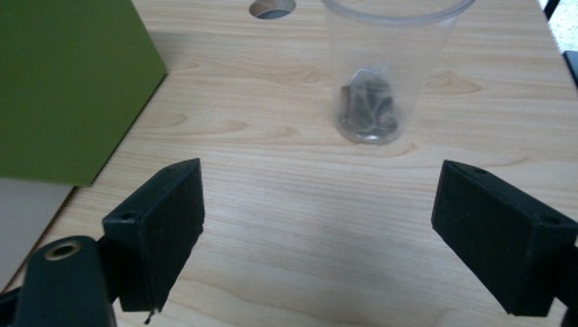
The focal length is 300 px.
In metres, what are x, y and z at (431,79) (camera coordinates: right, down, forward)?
(0.109, -0.064, 0.226)

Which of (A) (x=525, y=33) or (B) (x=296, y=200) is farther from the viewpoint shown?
(A) (x=525, y=33)

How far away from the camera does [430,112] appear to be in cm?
20.8

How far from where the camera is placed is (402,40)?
126mm

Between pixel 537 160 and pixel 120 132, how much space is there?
0.278m

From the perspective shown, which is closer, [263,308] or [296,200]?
[263,308]

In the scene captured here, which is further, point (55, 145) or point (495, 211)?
point (55, 145)

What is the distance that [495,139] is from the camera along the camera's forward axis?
19.0 centimetres

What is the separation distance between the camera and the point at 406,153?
7.49 inches

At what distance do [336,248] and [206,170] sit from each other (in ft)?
0.321

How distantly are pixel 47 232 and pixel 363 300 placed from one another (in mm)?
192

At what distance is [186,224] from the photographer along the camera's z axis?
82 millimetres

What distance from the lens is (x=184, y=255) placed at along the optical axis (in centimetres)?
8.2

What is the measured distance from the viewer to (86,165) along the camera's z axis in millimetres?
193

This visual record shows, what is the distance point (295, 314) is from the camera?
144 millimetres

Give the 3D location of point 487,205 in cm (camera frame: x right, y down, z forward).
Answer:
(5.0, 1.0, 7.3)

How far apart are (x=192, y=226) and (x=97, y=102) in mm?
157

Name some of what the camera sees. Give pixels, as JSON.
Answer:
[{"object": "clear plastic cup", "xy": [371, 67]}]
